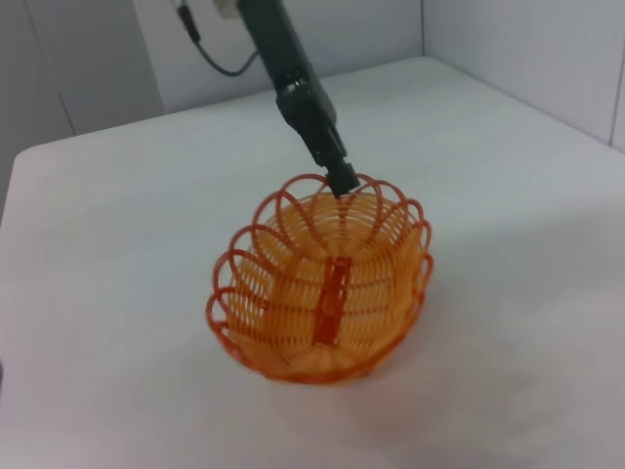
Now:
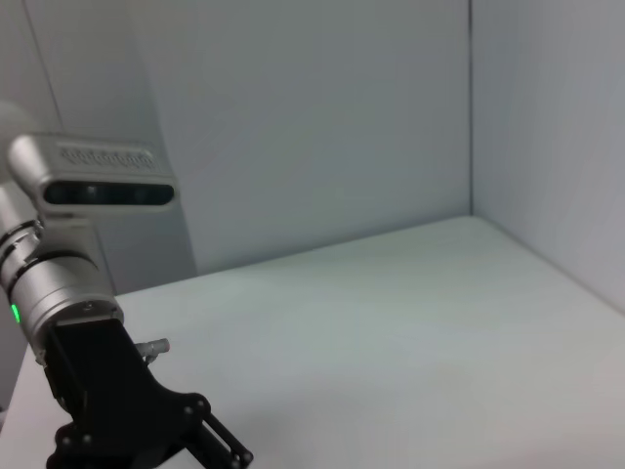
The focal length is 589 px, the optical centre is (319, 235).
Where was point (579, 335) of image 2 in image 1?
[509, 132]
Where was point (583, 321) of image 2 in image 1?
[514, 122]
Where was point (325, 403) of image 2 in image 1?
[290, 191]
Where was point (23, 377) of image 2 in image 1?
[13, 193]
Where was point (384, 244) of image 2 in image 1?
[341, 82]
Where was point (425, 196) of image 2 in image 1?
[379, 37]
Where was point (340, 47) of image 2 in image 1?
out of view
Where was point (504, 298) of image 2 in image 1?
[447, 112]
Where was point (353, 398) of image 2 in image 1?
[313, 186]
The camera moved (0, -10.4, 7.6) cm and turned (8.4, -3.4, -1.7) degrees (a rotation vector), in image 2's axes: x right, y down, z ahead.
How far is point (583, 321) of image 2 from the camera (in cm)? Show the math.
Match in image 1: (514, 122)
Lens distortion: small
With the camera's turn undone = (514, 122) rotated by (-8.4, 3.4, 1.7) degrees = (552, 215)
Parallax in y = 215 - 321 = -106 px
Pixels from centre = 215 - 235 = -20 px
Depth = (focal length * move down - pixels from centre * move ahead) / parallax = (589 * (-10.4) - (-20) * 7.6) / (-106) = (-6125.6 - (-152)) / (-106) = -5973.6 / (-106) = 56.4 cm
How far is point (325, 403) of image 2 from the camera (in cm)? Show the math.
Match in image 1: (290, 191)
Lens distortion: small
With the camera's turn undone = (290, 191) rotated by (-8.4, 3.4, 1.7) degrees = (325, 277)
Parallax in y = 277 - 403 = -126 px
Pixels from centre = 277 - 235 = 42 px
Depth = (focal length * move down - pixels from centre * move ahead) / parallax = (589 * (-10.4) - 42 * 7.6) / (-126) = (-6125.6 - 319.2) / (-126) = -6444.8 / (-126) = 51.1 cm
